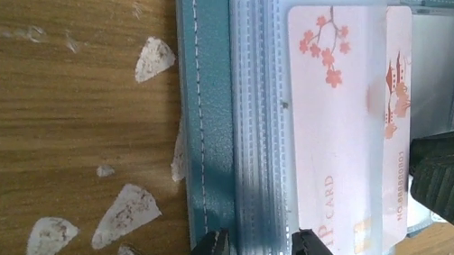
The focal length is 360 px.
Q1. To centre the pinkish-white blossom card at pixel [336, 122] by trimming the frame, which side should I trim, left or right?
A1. left

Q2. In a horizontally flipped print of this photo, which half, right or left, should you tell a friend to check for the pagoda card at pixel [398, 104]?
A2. left

